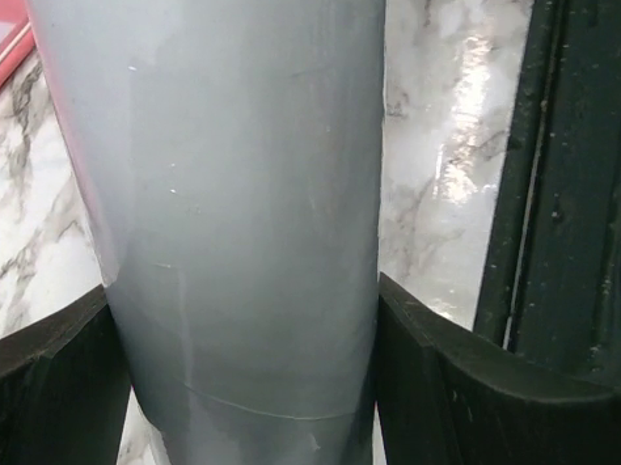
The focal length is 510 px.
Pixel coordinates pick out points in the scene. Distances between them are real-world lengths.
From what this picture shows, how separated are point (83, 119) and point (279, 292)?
0.043 meters

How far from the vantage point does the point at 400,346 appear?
0.358 feet

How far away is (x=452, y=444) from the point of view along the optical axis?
78 millimetres

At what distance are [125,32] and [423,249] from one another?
0.853 ft

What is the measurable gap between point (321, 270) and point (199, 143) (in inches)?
1.24

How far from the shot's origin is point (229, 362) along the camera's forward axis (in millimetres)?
95

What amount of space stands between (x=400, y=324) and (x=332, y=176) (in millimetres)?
40

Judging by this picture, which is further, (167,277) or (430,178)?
(430,178)

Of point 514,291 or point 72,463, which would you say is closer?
point 72,463

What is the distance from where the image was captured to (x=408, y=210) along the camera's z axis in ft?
1.019

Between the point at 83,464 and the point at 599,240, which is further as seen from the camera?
the point at 599,240

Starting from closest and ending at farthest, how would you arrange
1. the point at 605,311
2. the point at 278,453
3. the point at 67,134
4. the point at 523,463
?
1. the point at 523,463
2. the point at 67,134
3. the point at 278,453
4. the point at 605,311

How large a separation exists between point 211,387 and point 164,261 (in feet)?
0.093

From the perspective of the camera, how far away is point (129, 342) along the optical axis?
105 mm

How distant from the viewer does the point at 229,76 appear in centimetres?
7.2

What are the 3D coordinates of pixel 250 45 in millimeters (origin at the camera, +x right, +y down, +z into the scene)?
(-8, -26, 71)

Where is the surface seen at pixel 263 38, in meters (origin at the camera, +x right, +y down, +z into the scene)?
(-0.007, -0.027, 0.071)

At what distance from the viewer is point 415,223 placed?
310mm

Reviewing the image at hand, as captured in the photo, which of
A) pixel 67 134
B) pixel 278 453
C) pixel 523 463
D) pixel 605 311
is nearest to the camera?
pixel 523 463

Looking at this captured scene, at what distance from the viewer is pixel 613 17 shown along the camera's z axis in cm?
32.0

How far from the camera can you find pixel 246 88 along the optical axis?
7.3 centimetres

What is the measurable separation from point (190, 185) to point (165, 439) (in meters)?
0.064

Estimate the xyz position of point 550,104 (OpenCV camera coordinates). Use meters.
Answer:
(0.146, -0.078, 0.317)
